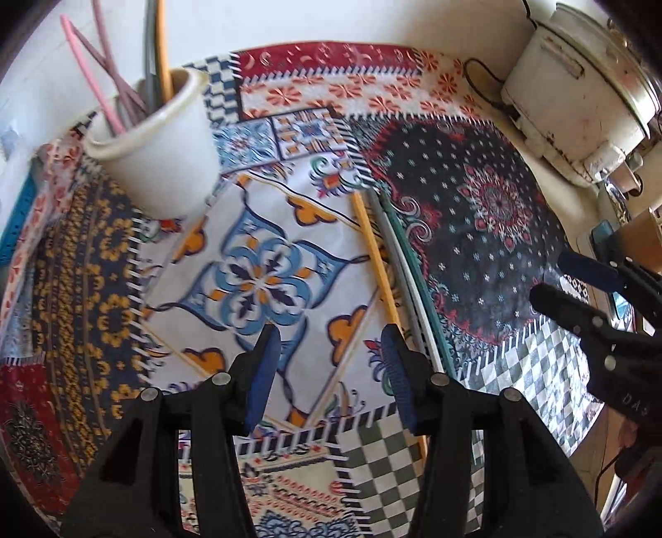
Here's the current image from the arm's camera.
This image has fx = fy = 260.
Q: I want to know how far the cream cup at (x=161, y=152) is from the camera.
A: Approximately 4.5 in
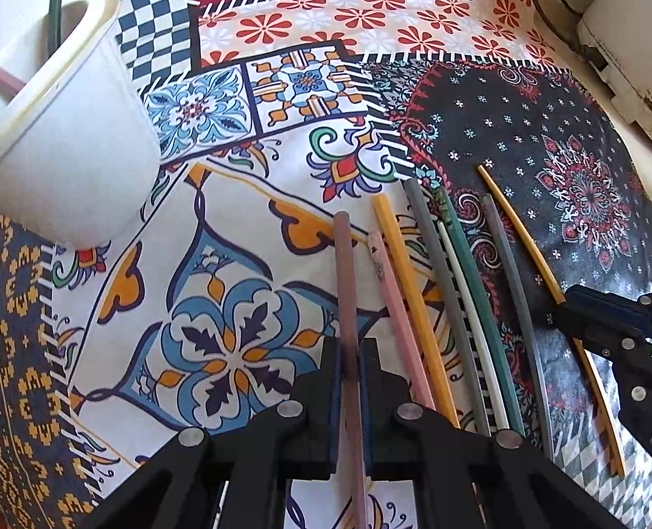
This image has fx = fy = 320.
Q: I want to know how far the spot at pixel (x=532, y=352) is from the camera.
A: Approximately 5.0 in
